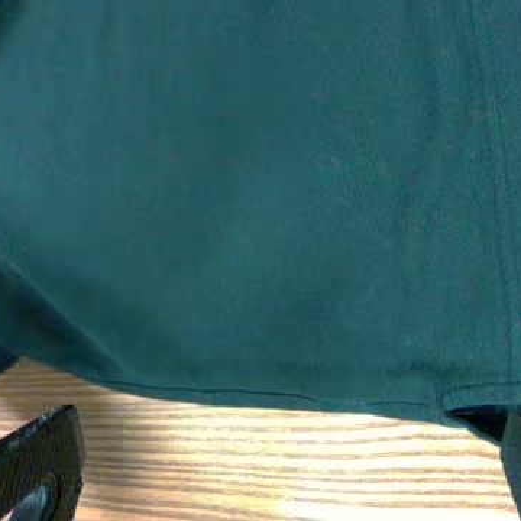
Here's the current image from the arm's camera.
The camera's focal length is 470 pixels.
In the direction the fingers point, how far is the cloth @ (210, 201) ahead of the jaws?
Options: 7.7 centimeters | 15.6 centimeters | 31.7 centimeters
15.6 centimeters

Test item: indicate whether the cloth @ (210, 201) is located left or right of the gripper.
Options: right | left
left

